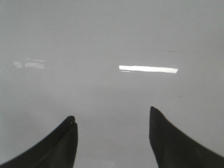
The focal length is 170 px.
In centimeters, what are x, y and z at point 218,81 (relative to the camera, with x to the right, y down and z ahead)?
(22.8, 0.4, 37.0)

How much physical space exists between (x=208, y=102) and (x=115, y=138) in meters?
0.219

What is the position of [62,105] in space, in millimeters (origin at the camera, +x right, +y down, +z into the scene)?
(-117, 62, 420)

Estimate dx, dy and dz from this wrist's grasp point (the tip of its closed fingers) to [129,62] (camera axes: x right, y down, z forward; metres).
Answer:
(0.039, -0.073, 0.277)

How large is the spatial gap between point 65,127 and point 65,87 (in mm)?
335

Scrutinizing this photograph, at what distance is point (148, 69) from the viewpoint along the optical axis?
0.388 metres

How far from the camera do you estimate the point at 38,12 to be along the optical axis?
415 mm

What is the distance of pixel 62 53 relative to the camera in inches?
16.33

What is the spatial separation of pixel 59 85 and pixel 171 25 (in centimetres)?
29.0

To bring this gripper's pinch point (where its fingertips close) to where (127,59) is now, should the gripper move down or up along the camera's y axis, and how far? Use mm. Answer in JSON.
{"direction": "up", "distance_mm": 78}

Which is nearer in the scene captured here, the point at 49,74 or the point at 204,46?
the point at 204,46

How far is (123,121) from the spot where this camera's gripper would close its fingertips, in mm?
294

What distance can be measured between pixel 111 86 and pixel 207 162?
34.2 cm

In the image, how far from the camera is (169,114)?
1.267 ft

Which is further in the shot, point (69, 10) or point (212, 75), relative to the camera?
point (69, 10)

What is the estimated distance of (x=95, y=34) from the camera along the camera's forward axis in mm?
401

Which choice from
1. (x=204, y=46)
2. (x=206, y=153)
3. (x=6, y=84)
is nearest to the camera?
(x=206, y=153)

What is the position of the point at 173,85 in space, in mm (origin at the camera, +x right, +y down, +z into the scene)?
(138, 13, 382)

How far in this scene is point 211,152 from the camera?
7.0cm

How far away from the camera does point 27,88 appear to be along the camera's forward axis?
42.9 cm

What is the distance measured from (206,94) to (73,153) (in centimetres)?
35.4

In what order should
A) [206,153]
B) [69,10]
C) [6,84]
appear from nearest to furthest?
[206,153] < [69,10] < [6,84]

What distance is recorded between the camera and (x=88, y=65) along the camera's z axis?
1.340 feet

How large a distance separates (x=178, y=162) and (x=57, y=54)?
0.390 meters

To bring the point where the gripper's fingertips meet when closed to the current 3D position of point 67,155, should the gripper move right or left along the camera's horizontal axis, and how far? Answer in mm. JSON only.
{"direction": "left", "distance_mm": 26}

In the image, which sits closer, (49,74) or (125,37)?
(125,37)

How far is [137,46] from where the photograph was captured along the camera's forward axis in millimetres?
388
